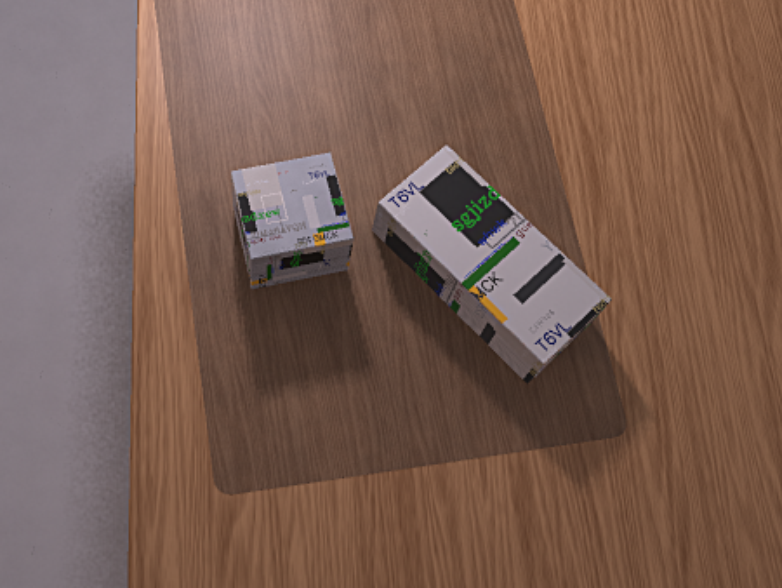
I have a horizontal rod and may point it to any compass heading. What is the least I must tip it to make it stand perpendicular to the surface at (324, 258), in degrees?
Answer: 0°.
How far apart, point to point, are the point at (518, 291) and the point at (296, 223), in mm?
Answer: 208 mm.
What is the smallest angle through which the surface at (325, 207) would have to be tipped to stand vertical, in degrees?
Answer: 90°.
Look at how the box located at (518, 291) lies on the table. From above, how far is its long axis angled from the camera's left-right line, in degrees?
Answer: 46°.
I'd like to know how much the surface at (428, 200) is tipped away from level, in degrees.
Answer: 0°.
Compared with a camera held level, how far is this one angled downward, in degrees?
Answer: 69°.
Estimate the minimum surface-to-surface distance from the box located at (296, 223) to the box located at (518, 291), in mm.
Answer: 33 mm.
